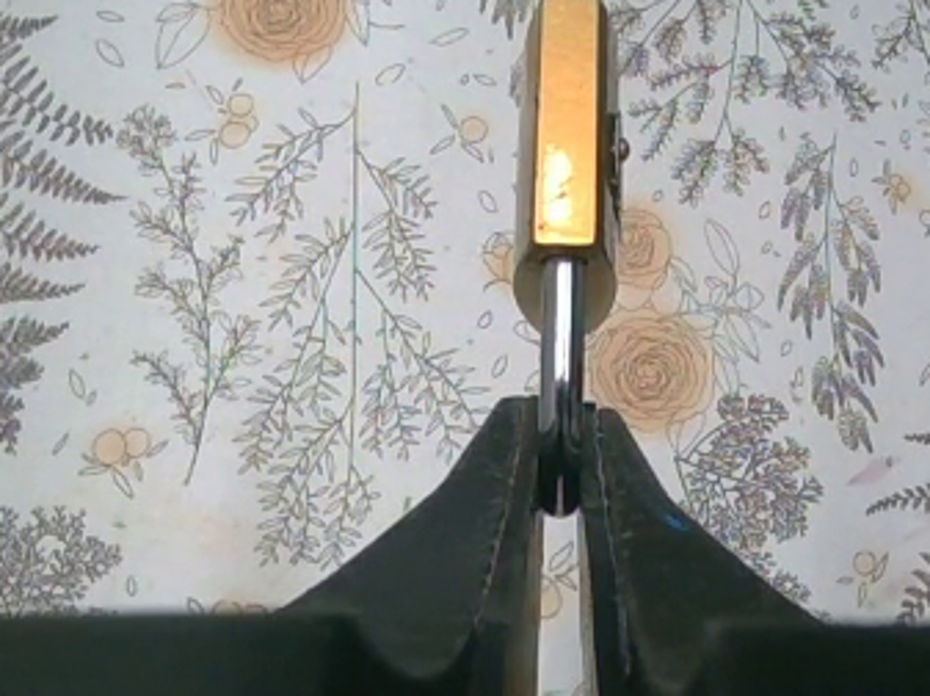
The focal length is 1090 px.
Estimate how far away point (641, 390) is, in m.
0.343
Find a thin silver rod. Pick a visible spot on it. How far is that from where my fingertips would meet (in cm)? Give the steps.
Where the fingertips would meet: pixel (561, 428), depth ≈ 14.9 cm
Thin silver rod: pixel (567, 280), depth ≈ 11.9 cm
Ahead = object depth − fingertip depth = 11.9 − 14.9 = -3.0 cm
Right of the fingertips ≈ 0.1 cm
Down from the fingertips ≈ -2.0 cm
Distance = √(ahead² + right² + down²) = √((-3.0)² + 0.1² + (-2.0)²) = 3.6 cm
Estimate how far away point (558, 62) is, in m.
0.122
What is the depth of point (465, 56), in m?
0.366
